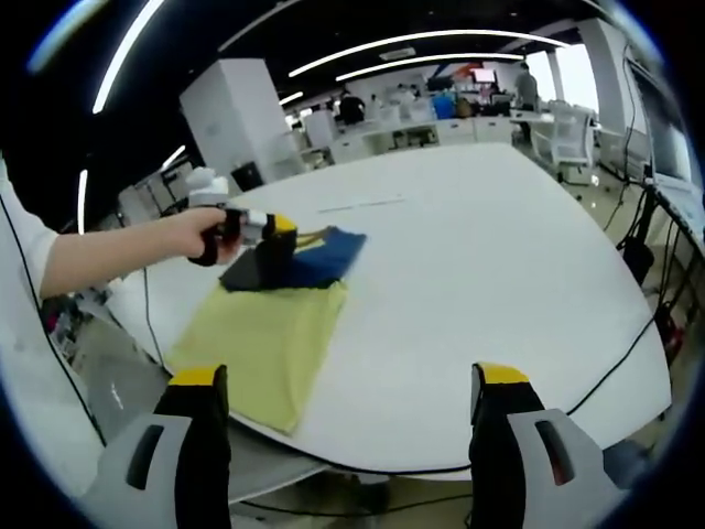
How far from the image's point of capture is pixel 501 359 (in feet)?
0.654

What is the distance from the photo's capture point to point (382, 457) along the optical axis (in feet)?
0.534

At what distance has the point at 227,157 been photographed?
2.743 metres

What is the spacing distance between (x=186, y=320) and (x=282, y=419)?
0.392m

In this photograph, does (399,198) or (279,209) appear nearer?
(399,198)

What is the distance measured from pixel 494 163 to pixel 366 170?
51.5cm

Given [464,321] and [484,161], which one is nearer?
[464,321]

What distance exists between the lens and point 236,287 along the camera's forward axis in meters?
0.479

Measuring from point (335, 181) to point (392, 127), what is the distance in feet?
5.590

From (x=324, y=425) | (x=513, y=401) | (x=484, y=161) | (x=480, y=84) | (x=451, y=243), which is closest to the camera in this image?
(x=513, y=401)

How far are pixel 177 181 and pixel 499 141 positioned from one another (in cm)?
789.8

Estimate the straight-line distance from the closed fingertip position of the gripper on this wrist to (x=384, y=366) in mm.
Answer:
137

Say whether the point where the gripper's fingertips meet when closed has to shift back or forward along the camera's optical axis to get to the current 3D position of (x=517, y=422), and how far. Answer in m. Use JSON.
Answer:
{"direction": "back", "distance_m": 0.072}

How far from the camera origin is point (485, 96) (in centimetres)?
326.9

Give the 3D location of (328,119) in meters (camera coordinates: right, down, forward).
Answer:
(-0.228, -1.662, 2.289)

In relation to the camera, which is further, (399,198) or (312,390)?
(399,198)

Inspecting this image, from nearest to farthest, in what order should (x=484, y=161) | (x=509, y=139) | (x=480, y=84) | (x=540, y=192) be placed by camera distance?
(x=540, y=192)
(x=484, y=161)
(x=509, y=139)
(x=480, y=84)

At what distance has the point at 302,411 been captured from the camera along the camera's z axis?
8.91 inches

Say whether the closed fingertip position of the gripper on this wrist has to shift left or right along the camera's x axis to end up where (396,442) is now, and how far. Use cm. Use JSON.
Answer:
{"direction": "right", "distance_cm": 3.4}

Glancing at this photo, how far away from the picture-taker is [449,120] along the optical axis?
5.934 feet

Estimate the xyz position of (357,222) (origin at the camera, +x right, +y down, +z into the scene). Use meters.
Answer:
(0.021, -0.105, 0.558)

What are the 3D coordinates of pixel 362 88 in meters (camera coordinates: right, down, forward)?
(0.484, -6.065, 6.348)

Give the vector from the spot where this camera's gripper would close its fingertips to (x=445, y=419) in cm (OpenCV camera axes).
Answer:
(8.2, 9.2, 4.8)

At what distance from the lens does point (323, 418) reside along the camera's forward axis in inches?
8.45

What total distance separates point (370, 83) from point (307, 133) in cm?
616.8

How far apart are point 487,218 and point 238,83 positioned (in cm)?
346.0

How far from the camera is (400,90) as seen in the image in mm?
4962
